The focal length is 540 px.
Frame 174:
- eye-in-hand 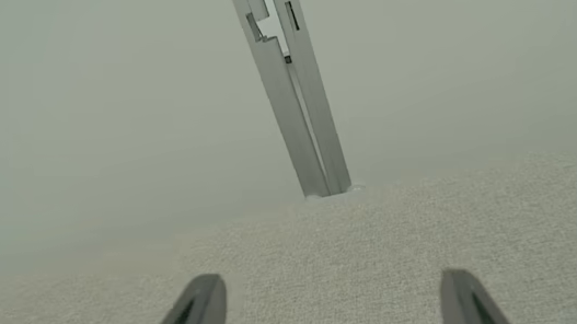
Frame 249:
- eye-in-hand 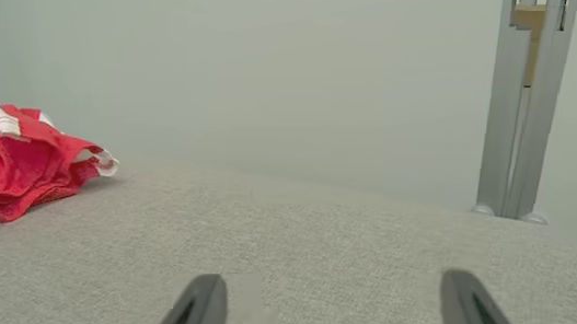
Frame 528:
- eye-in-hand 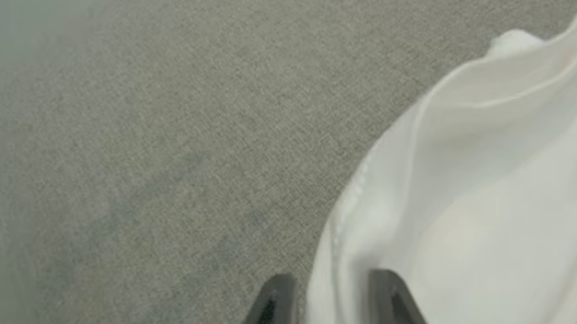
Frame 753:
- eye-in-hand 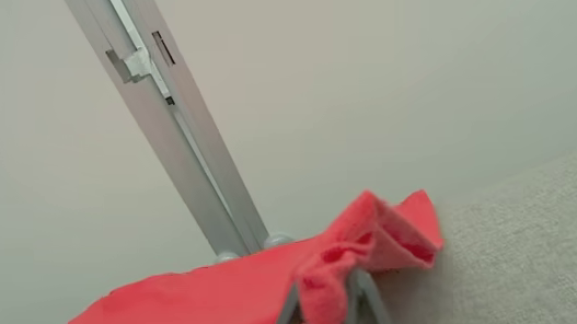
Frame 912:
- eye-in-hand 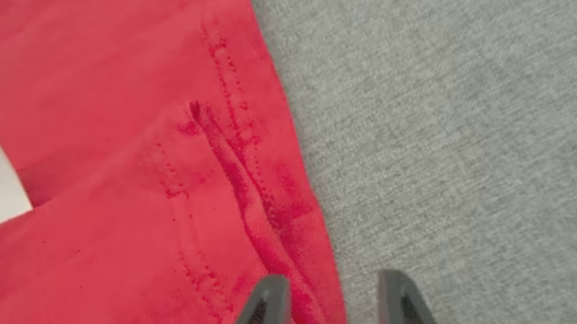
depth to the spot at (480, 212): 127 mm
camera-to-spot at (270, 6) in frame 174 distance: 715 mm
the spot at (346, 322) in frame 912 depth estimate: 122 mm
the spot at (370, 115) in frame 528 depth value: 222 mm
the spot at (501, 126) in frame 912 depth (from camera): 137 mm
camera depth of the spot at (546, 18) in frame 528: 242 mm
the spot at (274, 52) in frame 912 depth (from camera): 176 mm
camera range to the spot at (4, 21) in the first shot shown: 774 mm
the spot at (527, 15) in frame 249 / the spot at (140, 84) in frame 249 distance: 603 mm
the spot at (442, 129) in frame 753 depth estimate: 604 mm
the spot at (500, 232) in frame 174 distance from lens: 332 mm
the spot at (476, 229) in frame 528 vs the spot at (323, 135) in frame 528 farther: the spot at (323, 135) in frame 528
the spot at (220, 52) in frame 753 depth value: 581 mm
